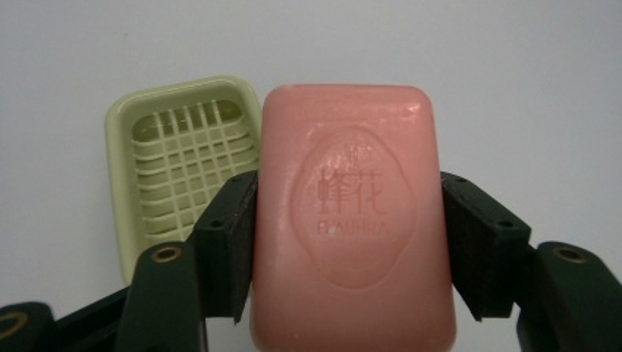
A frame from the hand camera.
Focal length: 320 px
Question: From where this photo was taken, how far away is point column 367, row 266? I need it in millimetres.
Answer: That's 78 mm.

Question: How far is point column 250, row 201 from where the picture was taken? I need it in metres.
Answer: Depth: 0.084 m.

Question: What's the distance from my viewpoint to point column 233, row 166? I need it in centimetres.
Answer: 18.6 cm or so.

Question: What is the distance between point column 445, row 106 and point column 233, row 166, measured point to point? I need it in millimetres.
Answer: 165 mm

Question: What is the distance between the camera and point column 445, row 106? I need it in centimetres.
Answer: Estimated at 24.3 cm.

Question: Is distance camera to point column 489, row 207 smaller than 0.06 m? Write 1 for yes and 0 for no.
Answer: 0

